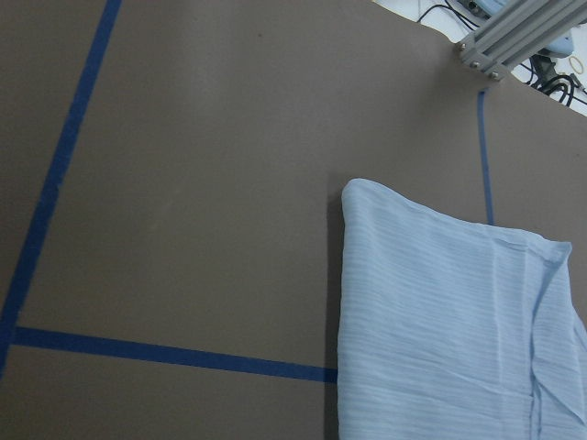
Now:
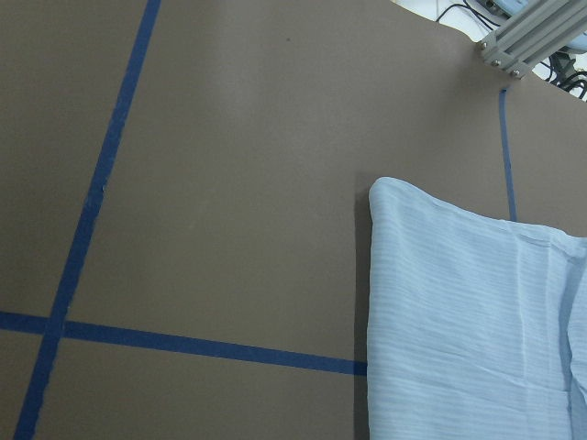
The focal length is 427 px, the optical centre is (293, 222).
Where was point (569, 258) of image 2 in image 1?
[545, 262]
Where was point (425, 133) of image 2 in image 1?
[401, 134]
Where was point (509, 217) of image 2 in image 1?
[486, 221]
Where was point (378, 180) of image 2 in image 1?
[350, 181]
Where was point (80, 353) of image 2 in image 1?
[28, 362]
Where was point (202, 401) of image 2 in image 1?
[160, 412]
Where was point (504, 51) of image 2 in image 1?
[483, 53]
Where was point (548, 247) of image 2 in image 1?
[525, 251]
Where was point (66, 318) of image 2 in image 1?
[17, 324]
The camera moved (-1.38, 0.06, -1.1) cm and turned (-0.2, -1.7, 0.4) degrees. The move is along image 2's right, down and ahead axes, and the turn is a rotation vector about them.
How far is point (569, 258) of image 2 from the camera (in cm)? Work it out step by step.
In image 1: (545, 262)
Lens distortion: small
With the camera's turn undone = (545, 262) rotated by (0.2, 1.7, -0.4) degrees = (563, 259)
Disparity in x = 563 - 569 = -6 px, too small to triangulate
Estimated depth ~ 47.4 cm
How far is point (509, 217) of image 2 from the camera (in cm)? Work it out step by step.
In image 1: (486, 221)
Lens distortion: small
With the camera's turn undone = (486, 221) rotated by (0.2, 1.7, -0.4) degrees = (501, 218)
Disparity in x = 501 - 509 = -8 px, too small to triangulate
Estimated depth ~ 45.5 cm
